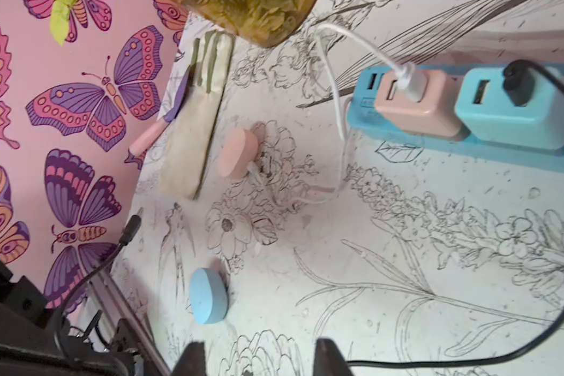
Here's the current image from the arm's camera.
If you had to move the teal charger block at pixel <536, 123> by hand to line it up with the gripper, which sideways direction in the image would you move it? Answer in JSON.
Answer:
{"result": "left"}
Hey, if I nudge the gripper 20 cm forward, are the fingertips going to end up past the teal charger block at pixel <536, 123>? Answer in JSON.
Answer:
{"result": true}
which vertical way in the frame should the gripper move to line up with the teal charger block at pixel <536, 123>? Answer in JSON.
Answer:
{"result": "up"}
